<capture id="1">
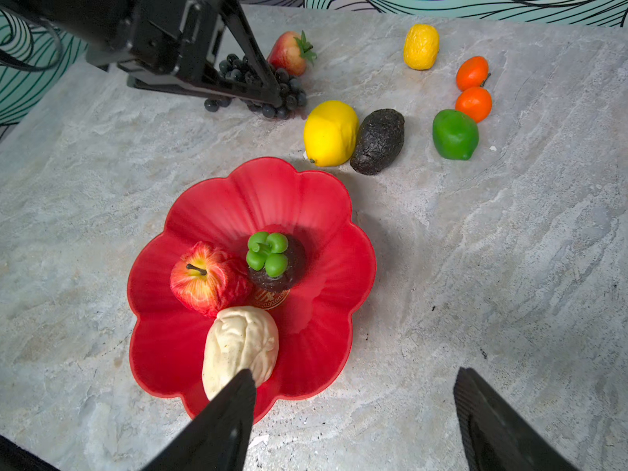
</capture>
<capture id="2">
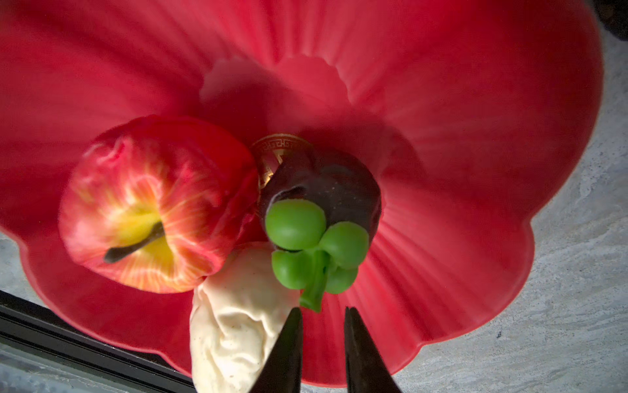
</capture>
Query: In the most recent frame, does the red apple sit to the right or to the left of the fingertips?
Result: left
